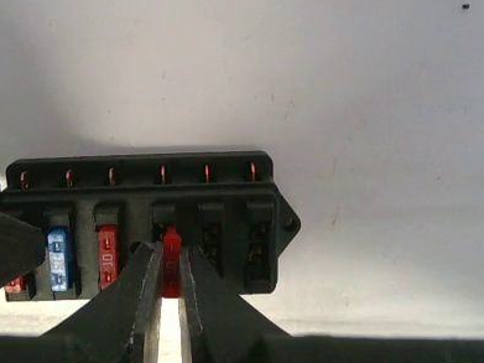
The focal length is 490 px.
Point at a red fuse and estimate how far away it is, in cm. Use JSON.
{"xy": [171, 243], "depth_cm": 14.2}
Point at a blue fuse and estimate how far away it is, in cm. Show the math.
Position in the image: (58, 245)
Opposite edges: (57, 229), (63, 291)
Size in pixels = sqrt((63 - 57)^2 + (291 - 229)^2) = 62 px
Real size ≈ 2.0 cm
Depth = focal length * real size / size in pixels = 490 * 2.0 / 62 = 15.8 cm
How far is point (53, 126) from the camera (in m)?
0.175
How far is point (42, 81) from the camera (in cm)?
17.1
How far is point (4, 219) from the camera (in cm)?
12.9
